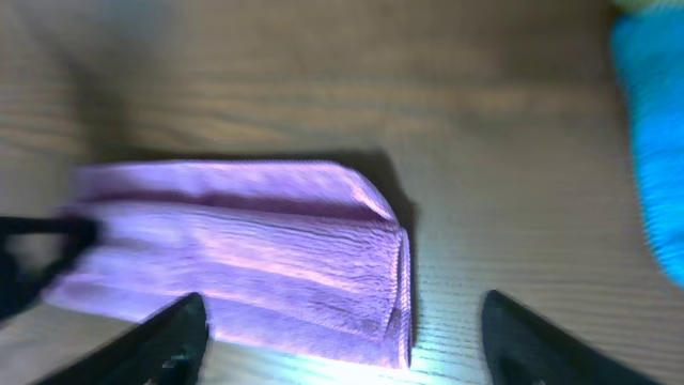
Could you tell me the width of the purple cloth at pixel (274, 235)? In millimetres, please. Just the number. 136
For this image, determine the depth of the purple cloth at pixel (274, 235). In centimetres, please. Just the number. 23
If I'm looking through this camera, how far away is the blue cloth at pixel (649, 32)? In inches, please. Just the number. 6
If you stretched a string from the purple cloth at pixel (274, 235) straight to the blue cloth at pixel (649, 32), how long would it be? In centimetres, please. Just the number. 23
